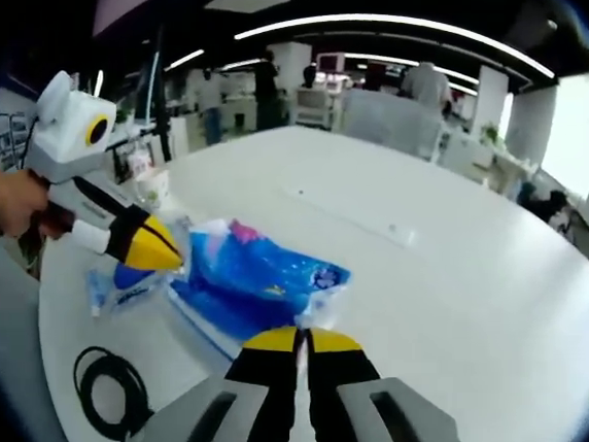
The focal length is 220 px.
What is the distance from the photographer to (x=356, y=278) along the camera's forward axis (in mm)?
271

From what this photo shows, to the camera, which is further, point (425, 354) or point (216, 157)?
point (216, 157)

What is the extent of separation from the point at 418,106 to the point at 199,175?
106.3cm

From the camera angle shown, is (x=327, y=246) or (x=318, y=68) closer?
(x=327, y=246)

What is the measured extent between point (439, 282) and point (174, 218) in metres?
0.465

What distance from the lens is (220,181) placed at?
50.3cm

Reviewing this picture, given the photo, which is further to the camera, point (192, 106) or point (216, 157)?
point (192, 106)

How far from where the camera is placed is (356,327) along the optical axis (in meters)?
0.213

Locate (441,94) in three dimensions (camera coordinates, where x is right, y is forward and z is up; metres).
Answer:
(1.619, 1.725, 1.447)

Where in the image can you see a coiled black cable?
[114, 393]

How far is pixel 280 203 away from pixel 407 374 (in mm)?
351

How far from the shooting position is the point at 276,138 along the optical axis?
84.6 centimetres

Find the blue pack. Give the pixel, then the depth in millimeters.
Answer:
[258, 274], 171 millimeters

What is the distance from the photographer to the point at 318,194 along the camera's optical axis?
17.83 inches

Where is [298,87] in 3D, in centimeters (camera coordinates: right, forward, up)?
(4.0, 262.2, 185.9)

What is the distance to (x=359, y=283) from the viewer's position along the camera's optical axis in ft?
0.866

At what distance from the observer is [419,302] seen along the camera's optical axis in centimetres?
23.5

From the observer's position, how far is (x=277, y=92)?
3.126 m

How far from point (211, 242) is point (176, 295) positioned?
5.7cm
